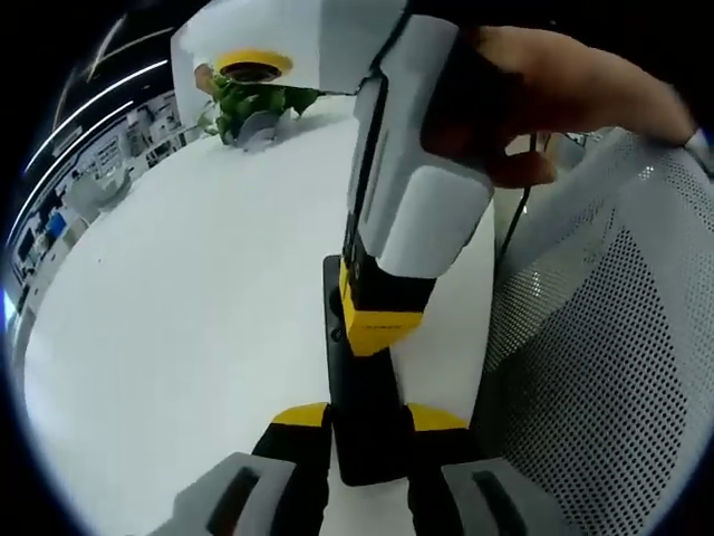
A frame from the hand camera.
What's the distance to the potted plant at (251, 105) from the camera position? Use cm. Roughly is fine.
Estimated at 37 cm.
Estimate the true distance between the surface at (417, 432) and the potted plant at (251, 105). Use cm. Roughly is fine.
63 cm or so.
Distance of the black remote at (356, 391) from camera < 21 cm? True or false?
true
depth from camera for the surface at (409, 380)
Use cm. Roughly is fine.
It's roughly 13 cm from the lens.
What's the distance from my viewpoint to the surface at (316, 308)? Use cm. Roughly is fine.
16 cm, roughly.
Would you say the white tabletop at (191, 323) or the surface at (251, 125) is farther from the camera?
The farther one is the surface at (251, 125).
